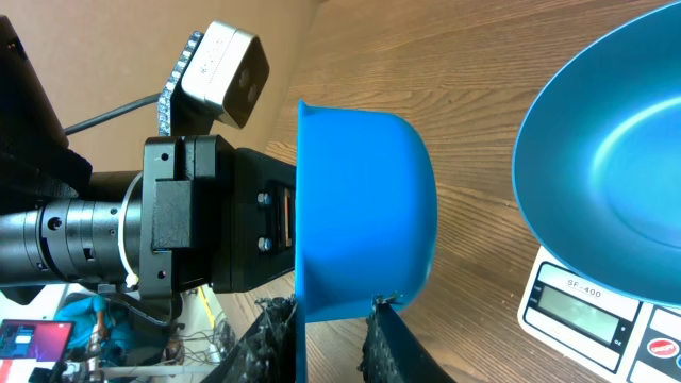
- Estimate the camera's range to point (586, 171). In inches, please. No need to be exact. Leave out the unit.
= 10
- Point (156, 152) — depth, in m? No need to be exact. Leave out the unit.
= 0.13
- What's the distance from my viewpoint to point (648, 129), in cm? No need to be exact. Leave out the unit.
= 23
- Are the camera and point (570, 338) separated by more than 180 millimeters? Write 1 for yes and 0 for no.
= 1
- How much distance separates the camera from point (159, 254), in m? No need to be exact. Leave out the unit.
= 0.13
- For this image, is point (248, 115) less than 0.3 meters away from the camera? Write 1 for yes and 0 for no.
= 1
